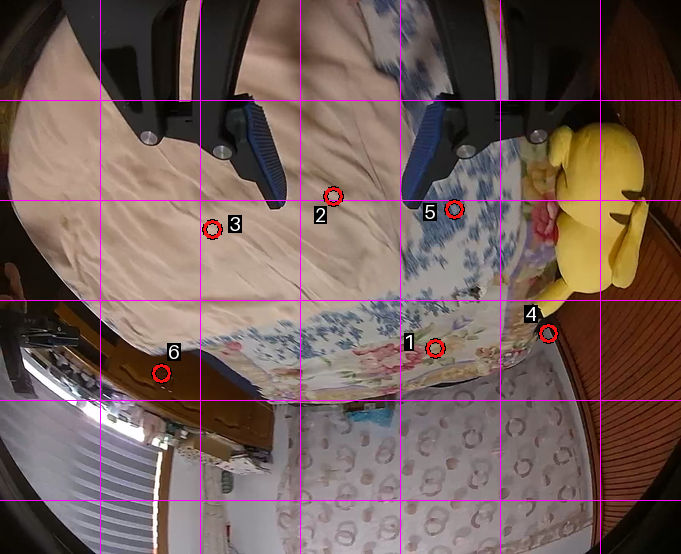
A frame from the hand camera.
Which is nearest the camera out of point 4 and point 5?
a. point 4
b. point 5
b
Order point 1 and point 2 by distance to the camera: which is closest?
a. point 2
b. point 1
a
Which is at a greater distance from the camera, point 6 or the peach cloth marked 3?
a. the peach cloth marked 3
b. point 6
b
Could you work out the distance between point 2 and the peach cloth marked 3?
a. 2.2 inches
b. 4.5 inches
b
